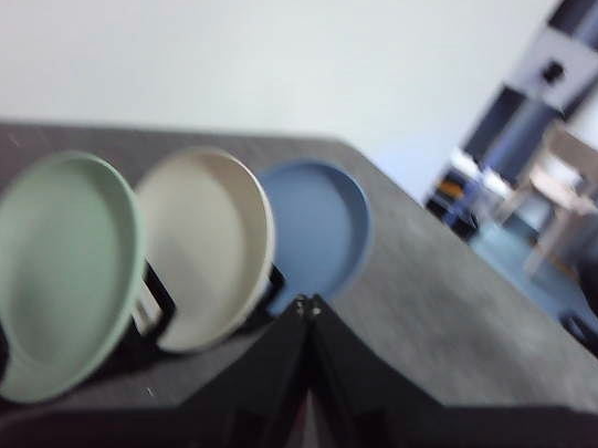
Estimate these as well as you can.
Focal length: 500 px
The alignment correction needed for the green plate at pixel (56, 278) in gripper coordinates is 0.209 m to the left and 0.128 m down.
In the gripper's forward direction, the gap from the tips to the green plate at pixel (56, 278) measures 0.260 m.
